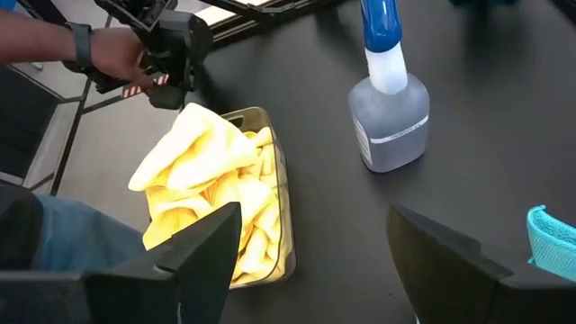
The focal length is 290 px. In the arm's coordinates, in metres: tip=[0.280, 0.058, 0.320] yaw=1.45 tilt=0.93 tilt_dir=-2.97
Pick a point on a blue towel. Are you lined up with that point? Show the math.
Blue towel: pixel (551, 234)
Going straight down, the gripper lands at: (389, 293)
Error right in the picture: about 0.149 m
Error up in the picture: about 0.032 m
Picture right, in the arm's axes = (cos(yaw), sin(yaw)) = (cos(1.45), sin(1.45)) = (0.121, 0.993)
Picture up, in the arm's axes = (-sin(yaw), cos(yaw)) = (-0.993, 0.121)
Move = error right * picture right + error up * picture up = 0.149 * (0.121, 0.993) + 0.032 * (-0.993, 0.121) = (-0.014, 0.152) m
Target = tip + move = (0.280, 0.058) + (-0.014, 0.152) = (0.266, 0.210) m
Distance to move = sqrt((-0.014)^2 + 0.152^2) = 0.153 m
Lined up (within 0.02 m)? 0.153 >= 0.02, so no
